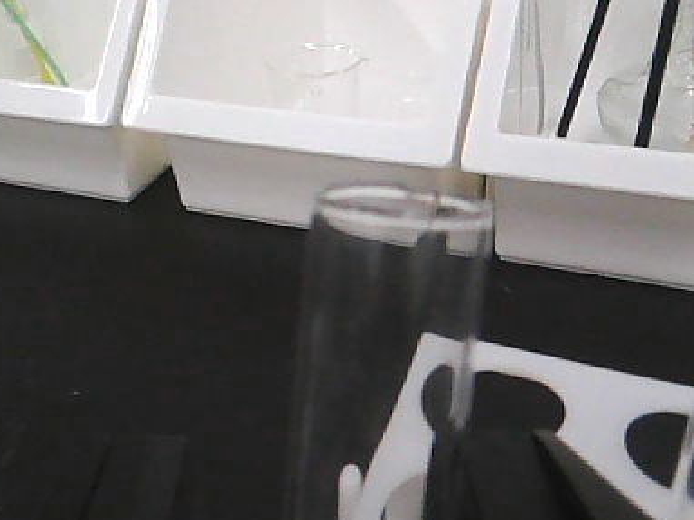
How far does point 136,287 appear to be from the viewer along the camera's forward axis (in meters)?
0.387

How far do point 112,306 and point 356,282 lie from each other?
0.965ft

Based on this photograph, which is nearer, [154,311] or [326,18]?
[154,311]

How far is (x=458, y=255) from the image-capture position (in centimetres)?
10.4

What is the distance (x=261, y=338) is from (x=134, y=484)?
255 mm

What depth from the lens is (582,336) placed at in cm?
35.0

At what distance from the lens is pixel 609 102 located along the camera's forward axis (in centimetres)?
42.7

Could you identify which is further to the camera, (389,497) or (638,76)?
(638,76)

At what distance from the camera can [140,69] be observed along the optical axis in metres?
0.404

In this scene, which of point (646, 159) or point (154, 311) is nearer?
point (646, 159)

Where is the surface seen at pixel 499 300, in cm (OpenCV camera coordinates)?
(6.3, 1.7, 37.3)

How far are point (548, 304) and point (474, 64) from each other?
0.103 metres

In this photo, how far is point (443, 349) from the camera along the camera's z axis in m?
0.107

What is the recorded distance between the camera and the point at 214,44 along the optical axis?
0.447 m

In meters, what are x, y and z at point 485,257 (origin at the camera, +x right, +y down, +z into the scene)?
(0.060, -0.001, 0.392)

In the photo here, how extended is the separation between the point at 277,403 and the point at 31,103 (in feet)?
0.659

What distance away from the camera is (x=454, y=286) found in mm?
105

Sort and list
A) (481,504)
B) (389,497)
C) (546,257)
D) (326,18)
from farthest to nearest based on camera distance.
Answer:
(326,18) → (546,257) → (389,497) → (481,504)

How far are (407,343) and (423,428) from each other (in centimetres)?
2.8

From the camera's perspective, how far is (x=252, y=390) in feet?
1.071

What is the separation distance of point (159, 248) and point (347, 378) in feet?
1.062

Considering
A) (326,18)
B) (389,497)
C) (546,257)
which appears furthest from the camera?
(326,18)

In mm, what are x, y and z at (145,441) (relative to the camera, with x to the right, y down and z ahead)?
(-23, 21, 104)
